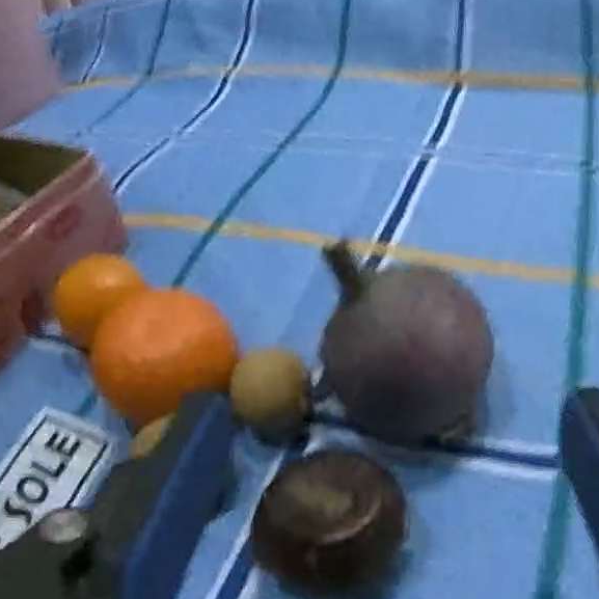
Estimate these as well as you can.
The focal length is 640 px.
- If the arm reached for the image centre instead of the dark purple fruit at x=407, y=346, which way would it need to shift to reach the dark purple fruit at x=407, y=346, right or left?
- Right
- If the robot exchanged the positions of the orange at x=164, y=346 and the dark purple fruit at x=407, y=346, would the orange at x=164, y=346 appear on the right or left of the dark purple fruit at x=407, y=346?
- Right
